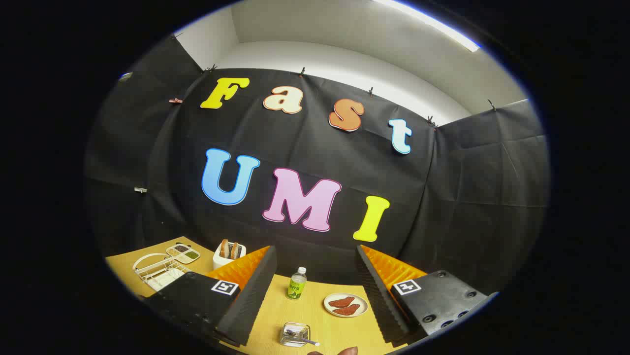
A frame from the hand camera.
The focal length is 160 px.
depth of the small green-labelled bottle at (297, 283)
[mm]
456 millimeters

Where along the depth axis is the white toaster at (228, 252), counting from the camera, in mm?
495 millimeters

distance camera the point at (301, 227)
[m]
0.745 meters

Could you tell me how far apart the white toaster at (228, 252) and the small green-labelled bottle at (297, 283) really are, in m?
0.292 meters

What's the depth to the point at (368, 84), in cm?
89.9 centimeters

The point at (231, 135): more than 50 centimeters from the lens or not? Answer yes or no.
Yes

